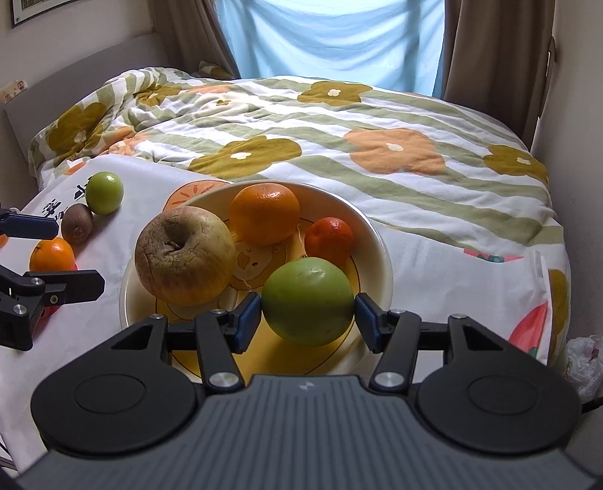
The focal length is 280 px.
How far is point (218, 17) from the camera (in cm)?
130.3
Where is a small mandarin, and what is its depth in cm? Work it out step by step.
Location: (328, 239)
Endpoints: (306, 230), (353, 248)
Apparent size = √((353 − 306)² + (248 − 230)²) = 50 px
Real size ≈ 3.9 cm
Depth = focal length × real size / apparent size = 280 × 3.9 / 50 = 21.8 cm
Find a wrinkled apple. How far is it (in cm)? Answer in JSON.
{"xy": [185, 256], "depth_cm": 16.4}
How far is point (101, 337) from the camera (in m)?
0.183
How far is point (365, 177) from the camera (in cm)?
63.1
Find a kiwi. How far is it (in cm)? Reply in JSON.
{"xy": [77, 223], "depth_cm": 24.9}
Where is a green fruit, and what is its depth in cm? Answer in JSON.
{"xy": [307, 302], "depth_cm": 12.6}
